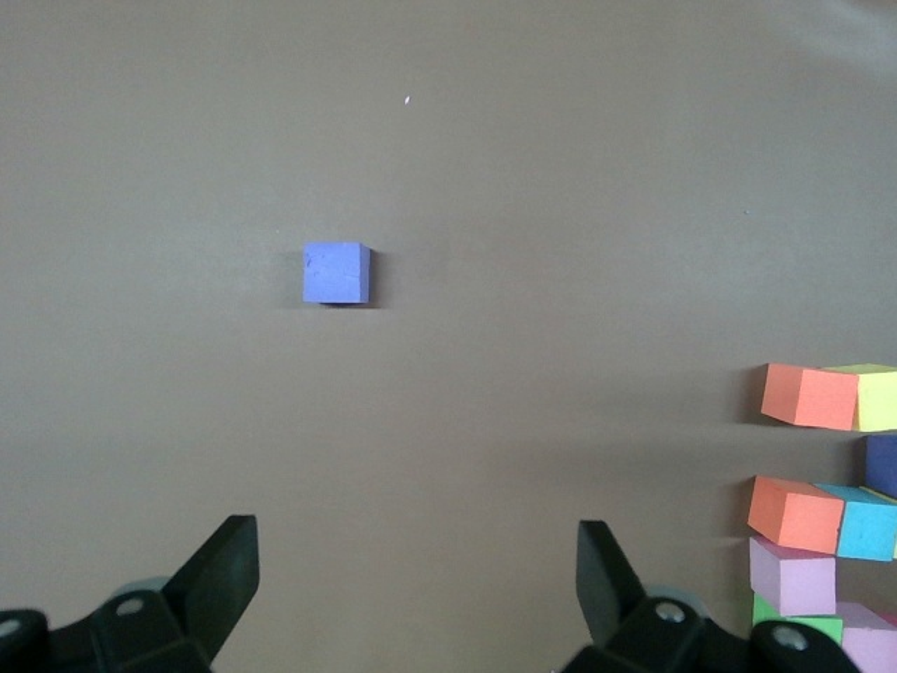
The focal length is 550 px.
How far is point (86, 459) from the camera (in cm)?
63.1
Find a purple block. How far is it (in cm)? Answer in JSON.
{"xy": [795, 578], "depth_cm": 57.9}
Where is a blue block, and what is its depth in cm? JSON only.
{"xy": [338, 267], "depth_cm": 55.8}
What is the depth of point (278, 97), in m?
0.607
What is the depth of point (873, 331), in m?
0.621
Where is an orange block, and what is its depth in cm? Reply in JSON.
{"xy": [792, 512], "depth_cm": 57.4}
